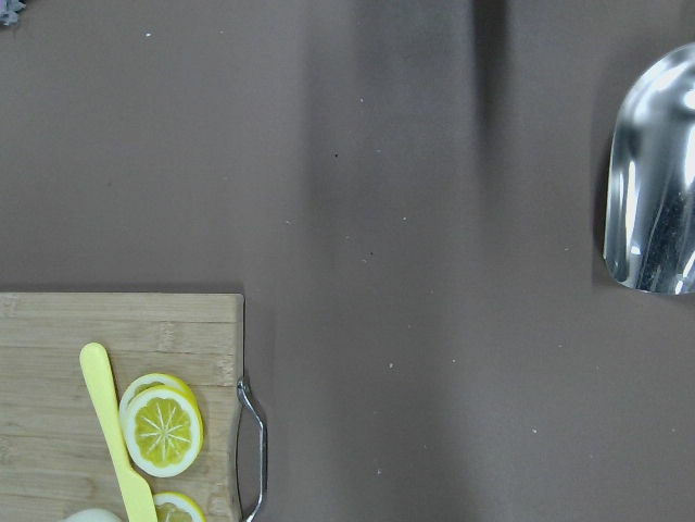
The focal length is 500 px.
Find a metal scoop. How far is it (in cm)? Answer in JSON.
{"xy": [649, 214], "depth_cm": 30.4}
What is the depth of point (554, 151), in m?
0.34
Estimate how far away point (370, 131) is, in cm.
36.1
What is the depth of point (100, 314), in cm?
37.5
